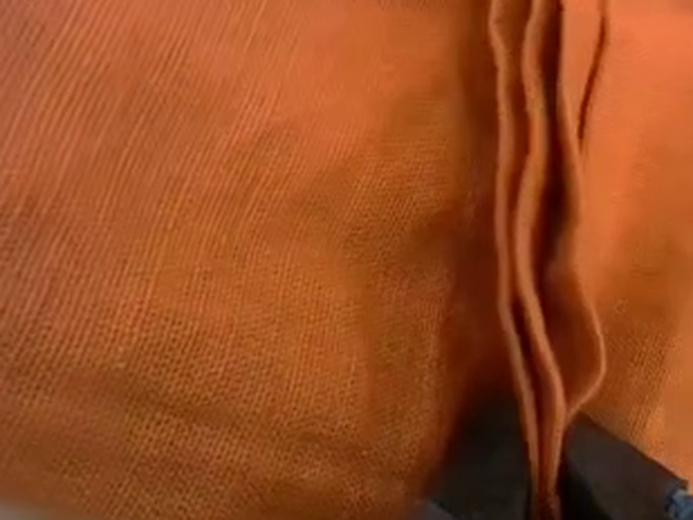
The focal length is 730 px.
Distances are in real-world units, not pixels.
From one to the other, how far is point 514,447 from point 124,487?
0.044 metres

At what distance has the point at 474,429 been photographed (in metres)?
0.092

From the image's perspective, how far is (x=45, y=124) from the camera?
85 millimetres

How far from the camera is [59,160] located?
0.085 m

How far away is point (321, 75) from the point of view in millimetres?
100

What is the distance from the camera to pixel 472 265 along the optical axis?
0.337 ft

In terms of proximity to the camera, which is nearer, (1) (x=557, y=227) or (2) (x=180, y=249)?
(2) (x=180, y=249)

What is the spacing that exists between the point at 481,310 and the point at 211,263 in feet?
0.122

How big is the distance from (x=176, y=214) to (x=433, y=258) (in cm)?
3.5

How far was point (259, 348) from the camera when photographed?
0.289 feet

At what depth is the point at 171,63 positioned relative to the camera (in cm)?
9.2

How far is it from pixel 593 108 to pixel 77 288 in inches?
3.17

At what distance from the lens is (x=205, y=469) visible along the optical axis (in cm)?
8.5

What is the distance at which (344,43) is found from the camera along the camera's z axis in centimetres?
10.2

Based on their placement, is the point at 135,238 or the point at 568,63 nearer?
the point at 135,238

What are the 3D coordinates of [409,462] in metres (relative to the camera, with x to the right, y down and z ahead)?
(0.008, 0.026, 0.093)

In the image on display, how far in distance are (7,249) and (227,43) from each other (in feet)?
0.118

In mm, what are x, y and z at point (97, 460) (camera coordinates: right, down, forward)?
(-27, 22, 82)

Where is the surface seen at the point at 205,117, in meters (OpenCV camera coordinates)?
(-0.017, -0.017, 0.092)

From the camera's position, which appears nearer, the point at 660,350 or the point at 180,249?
the point at 180,249
